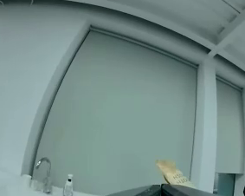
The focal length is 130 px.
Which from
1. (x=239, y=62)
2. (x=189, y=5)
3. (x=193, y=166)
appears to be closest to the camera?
(x=193, y=166)

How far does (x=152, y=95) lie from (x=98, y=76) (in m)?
0.610

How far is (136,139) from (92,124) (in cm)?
42.9

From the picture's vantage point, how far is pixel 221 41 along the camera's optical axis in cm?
134.5

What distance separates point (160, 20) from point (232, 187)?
2.533m

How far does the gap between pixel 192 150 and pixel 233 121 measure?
2.994ft

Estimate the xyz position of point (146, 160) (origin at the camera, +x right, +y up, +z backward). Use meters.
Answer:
(0.206, -0.572, -1.107)

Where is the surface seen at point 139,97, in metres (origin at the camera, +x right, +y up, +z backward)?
(0.169, 0.007, -1.379)

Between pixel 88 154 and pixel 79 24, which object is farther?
pixel 79 24

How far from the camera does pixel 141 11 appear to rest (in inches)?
57.30

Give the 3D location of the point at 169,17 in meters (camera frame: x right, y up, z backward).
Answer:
(0.515, 1.020, -1.482)

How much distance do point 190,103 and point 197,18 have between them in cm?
111.2

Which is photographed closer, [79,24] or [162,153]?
[162,153]

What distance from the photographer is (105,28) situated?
66.15 inches

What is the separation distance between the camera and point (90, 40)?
1.639 metres

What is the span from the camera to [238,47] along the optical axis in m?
1.443

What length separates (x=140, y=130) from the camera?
1227 millimetres

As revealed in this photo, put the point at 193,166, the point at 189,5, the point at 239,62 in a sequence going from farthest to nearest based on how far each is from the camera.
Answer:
1. the point at 239,62
2. the point at 189,5
3. the point at 193,166

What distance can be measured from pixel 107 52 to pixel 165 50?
2.484ft

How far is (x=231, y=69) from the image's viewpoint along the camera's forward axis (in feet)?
5.255

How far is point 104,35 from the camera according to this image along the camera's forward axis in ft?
5.589

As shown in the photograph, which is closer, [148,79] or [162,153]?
[162,153]

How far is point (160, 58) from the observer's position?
166.4 centimetres
